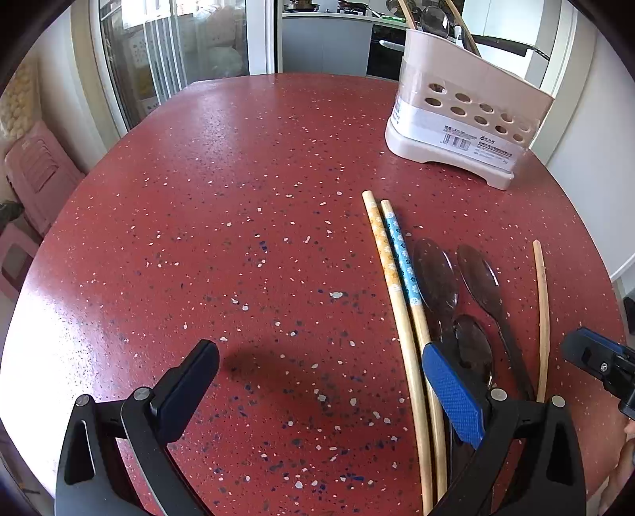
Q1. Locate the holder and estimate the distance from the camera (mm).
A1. (468, 118), 160mm

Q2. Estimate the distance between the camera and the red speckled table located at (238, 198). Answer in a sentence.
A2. The estimated depth of the red speckled table located at (238, 198) from the camera is 176mm.

